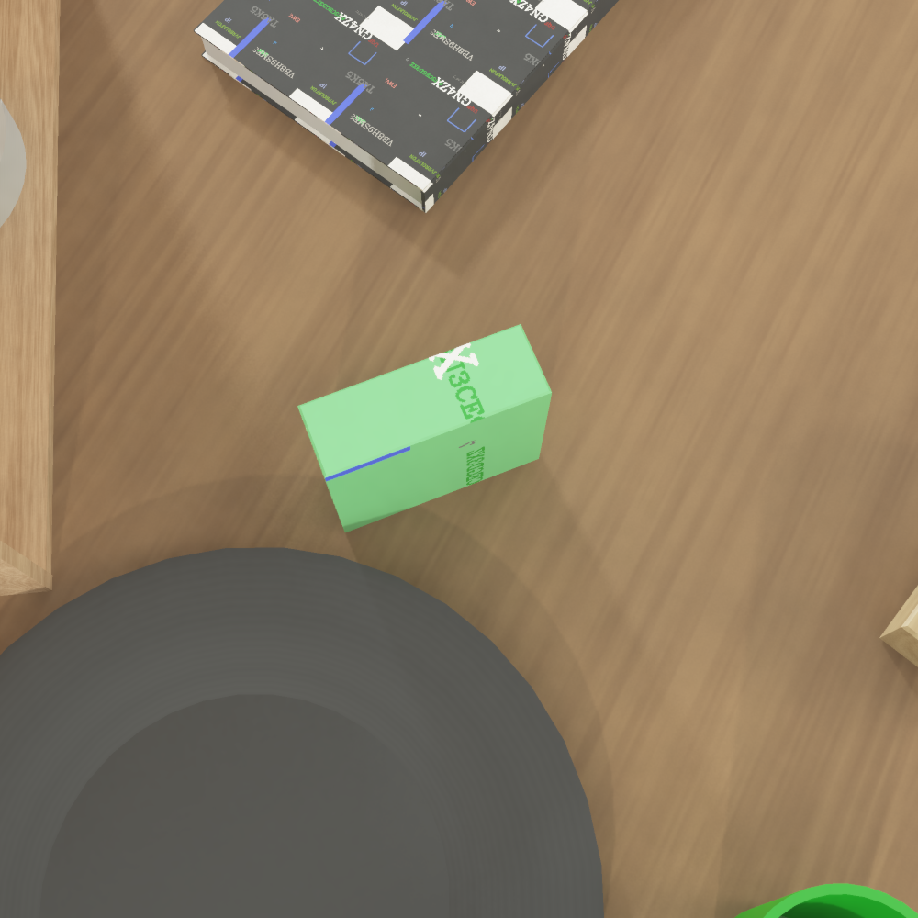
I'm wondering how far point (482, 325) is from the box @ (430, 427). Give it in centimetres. That's roughly 10.6 centimeters.
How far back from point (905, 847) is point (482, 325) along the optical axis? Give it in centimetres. Estimated 6.7 centimeters.
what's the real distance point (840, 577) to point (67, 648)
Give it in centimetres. About 30.0 centimeters.
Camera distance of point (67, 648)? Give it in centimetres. 43.6 centimeters or so.
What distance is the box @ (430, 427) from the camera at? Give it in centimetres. Roughly 40.0 centimeters from the viewpoint.
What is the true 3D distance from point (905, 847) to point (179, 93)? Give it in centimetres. It comes to 43.8 centimeters.
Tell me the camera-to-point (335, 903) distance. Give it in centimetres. I'd say 41.7 centimeters.
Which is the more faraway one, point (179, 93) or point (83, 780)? Point (179, 93) sits farther back.
